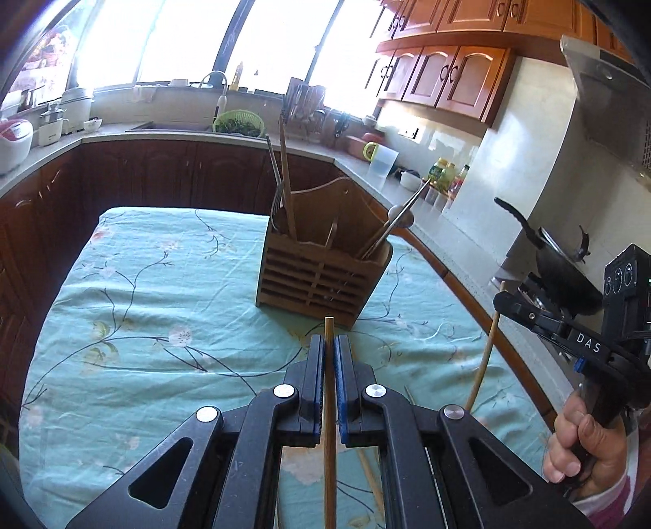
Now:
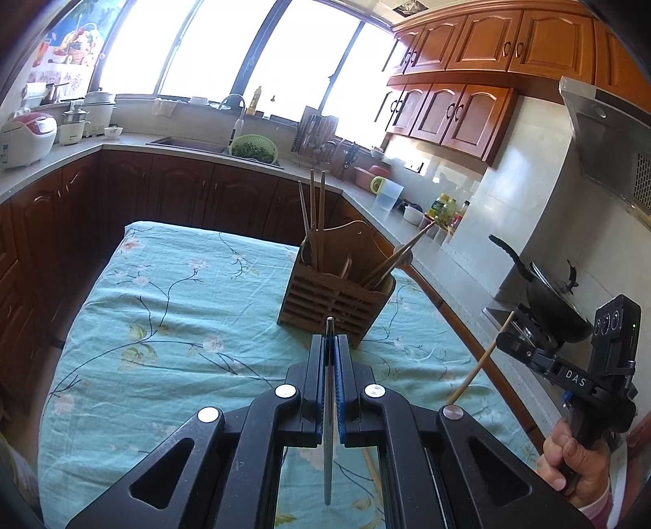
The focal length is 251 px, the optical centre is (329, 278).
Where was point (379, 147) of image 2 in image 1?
[371, 115]
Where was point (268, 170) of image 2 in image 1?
[254, 144]
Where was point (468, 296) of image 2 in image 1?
[475, 265]
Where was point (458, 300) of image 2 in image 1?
[464, 269]
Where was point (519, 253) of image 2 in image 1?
[527, 217]
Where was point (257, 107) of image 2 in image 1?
[240, 82]
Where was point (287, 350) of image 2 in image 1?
[266, 338]
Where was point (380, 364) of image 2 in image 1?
[379, 348]
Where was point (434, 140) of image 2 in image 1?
[429, 102]
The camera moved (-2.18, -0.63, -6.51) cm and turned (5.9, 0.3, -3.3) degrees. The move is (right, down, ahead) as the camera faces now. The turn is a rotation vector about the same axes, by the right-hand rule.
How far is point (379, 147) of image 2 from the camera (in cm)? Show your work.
Same point in image 1: (371, 115)
Lens distortion: too large to triangulate
Depth by eye ≈ 187.7 cm
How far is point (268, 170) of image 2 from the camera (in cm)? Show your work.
Same point in image 1: (254, 144)
Lens distortion: too large to triangulate
Depth by eye ≈ 116.9 cm
